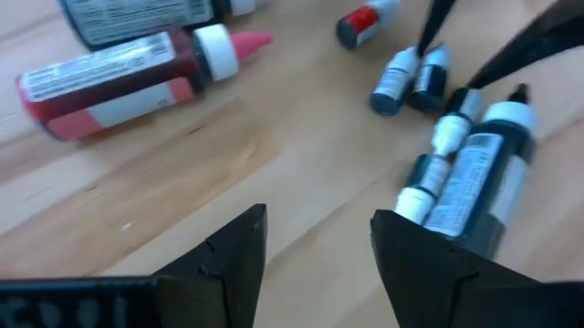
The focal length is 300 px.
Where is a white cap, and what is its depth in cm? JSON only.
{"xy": [212, 35], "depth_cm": 14.9}
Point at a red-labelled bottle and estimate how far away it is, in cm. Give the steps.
Position in the image: (84, 95)
Endpoints: (28, 112), (271, 39)
Size in pixels = √((271 - 28)² + (112 - 39)²) = 254 px
Actual size ≈ 12.0 cm
Distance = focal length · actual size / size in pixels = 300 · 12.0 / 254 = 14.2 cm
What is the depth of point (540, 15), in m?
0.16
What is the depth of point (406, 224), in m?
0.09
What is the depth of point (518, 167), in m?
0.15
